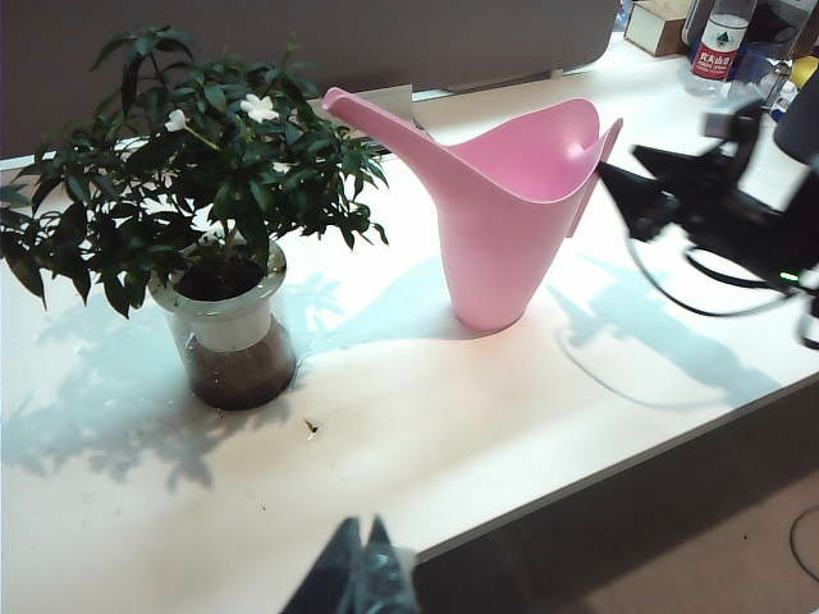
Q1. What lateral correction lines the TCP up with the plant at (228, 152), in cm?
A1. 10.9 centimeters left

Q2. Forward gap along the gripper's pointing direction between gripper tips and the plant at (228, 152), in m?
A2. approx. 0.286 meters

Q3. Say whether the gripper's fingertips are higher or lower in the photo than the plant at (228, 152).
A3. lower

